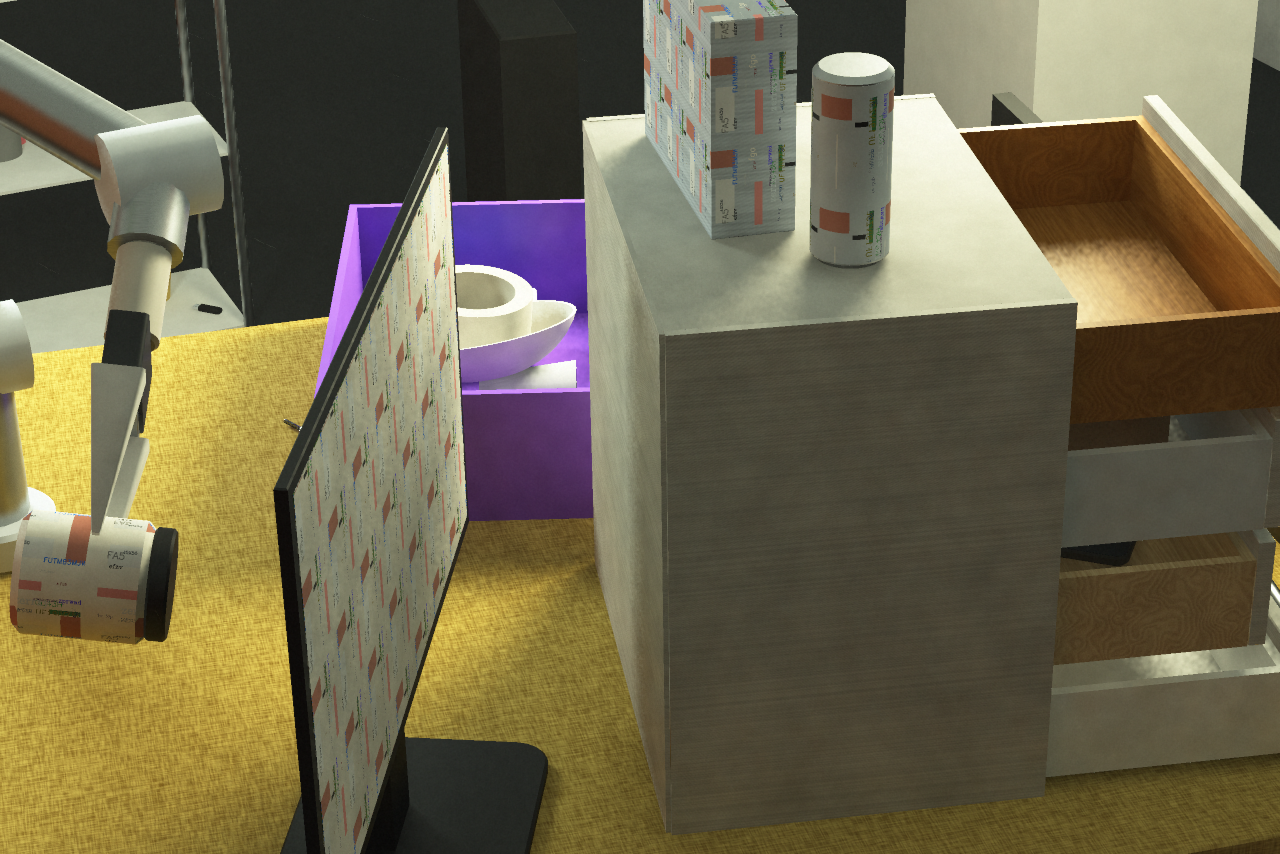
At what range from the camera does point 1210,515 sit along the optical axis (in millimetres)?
1811

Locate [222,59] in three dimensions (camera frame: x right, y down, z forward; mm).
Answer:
(-664, -585, 4237)

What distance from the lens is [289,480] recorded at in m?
1.432

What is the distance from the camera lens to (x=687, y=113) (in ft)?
5.988

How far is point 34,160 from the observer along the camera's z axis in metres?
4.301

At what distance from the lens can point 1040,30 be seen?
400.7 centimetres

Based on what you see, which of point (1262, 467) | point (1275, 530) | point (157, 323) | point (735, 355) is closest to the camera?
point (735, 355)

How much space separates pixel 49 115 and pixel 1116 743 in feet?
3.009

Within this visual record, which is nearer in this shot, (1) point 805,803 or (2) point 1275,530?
(1) point 805,803

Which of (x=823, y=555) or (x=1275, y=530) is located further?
(x=1275, y=530)

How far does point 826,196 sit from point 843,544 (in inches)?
9.05

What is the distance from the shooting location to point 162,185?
198.1 centimetres

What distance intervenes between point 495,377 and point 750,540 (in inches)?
23.86

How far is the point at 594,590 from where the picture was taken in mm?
2141

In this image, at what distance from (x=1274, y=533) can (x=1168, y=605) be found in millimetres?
389

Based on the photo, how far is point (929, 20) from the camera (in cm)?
446.1

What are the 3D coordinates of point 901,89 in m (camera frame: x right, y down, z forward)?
(0.529, -0.683, 5.393)

